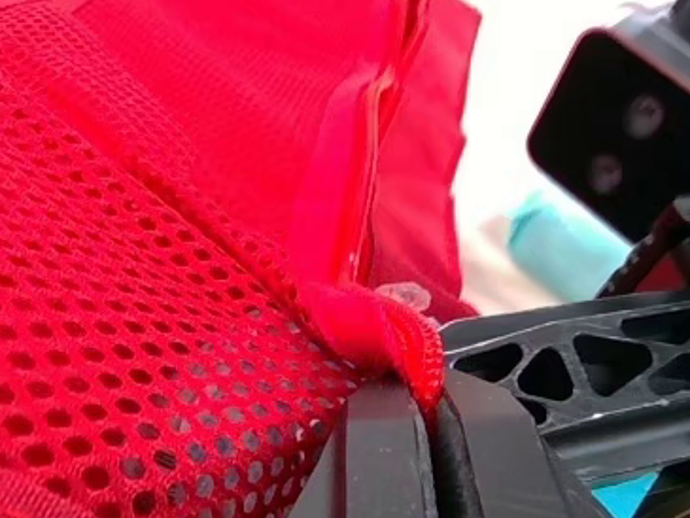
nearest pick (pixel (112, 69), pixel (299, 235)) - pixel (299, 235)
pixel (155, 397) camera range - 3.7 inches
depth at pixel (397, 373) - 3.5 inches
